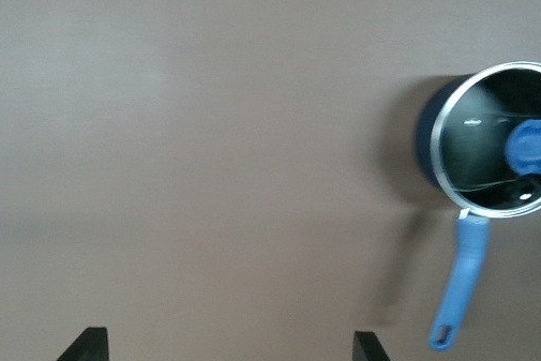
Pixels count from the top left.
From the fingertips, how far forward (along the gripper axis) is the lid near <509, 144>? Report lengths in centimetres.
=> 25.4
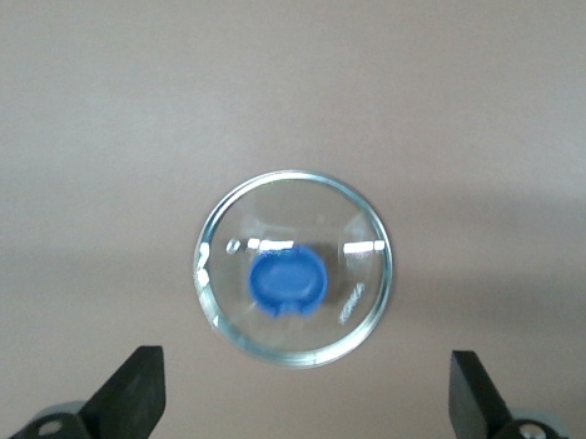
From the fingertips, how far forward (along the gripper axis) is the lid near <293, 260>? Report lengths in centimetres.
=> 20.7
